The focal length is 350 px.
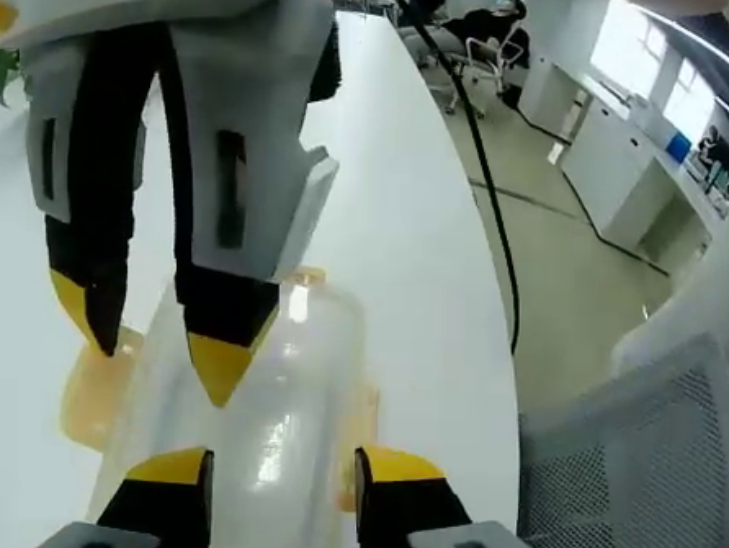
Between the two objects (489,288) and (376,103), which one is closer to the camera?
(489,288)

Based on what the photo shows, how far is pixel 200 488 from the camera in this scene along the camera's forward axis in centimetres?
7.1

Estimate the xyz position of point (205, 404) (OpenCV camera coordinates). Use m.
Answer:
(-0.099, 0.084, 0.192)

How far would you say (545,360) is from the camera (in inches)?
49.45

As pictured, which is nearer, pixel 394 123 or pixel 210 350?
pixel 210 350

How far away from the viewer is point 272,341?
0.231m

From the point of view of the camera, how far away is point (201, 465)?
0.274 ft

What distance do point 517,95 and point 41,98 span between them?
369.5 cm

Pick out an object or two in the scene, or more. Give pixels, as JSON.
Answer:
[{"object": "clear container", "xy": [259, 449]}, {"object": "mesh office chair", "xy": [635, 498]}, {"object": "plant", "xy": [2, 69]}, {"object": "black cable", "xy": [494, 203]}]

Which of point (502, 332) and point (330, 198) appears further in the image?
point (330, 198)

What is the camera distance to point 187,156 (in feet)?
0.201

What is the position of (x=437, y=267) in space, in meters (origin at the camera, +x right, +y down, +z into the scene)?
(0.065, -0.006, 0.306)

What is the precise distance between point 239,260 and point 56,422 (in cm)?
22.0

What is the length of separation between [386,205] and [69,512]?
0.377 meters

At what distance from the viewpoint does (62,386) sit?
16.6 centimetres

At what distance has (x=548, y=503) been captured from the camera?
0.199m

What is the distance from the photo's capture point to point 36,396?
15.3cm

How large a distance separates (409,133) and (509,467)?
0.419 metres
